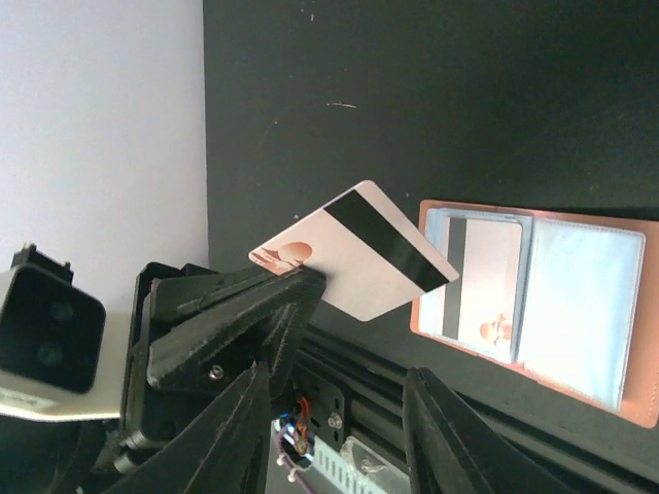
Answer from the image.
How far into the scene is pixel 247,79, counting from the camera?
a. 201 centimeters
b. 25 centimeters
c. 101 centimeters
d. 51 centimeters
d.

How far is pixel 383,131 from pixel 630,389?
a. 24 centimeters
b. 47 centimeters
c. 94 centimeters
a.

I'd like to know the distance between pixel 359,51 and pixel 247,79.
a. 41 centimeters
b. 29 centimeters
c. 21 centimeters
c.

how far away is pixel 383,131 from the camera in this shot
a. 56 centimeters
b. 33 centimeters
b.

